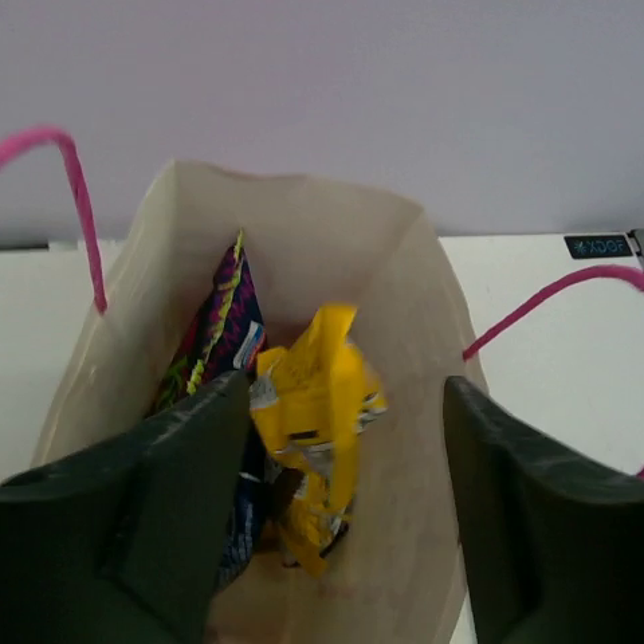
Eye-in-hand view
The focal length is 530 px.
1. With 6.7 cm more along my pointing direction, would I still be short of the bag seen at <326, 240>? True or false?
true
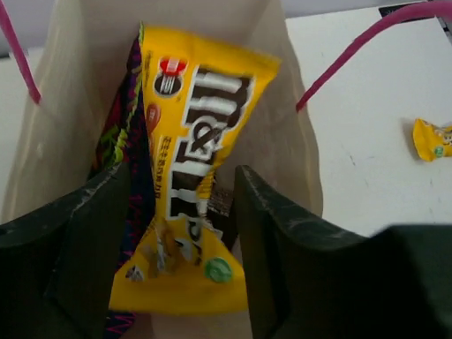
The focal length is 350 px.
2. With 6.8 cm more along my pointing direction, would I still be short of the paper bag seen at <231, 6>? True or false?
true
